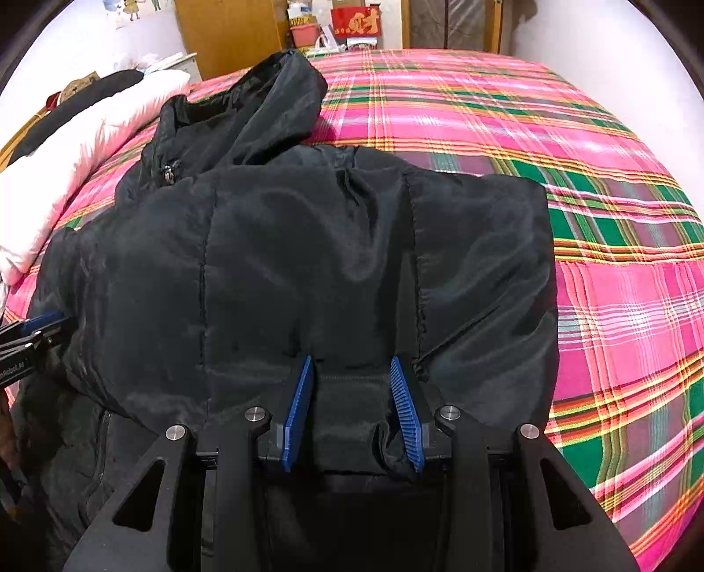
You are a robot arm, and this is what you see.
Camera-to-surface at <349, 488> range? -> 8.4 centimeters.
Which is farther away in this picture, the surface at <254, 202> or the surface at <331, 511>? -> The surface at <254, 202>.
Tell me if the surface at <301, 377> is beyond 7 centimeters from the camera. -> Yes.
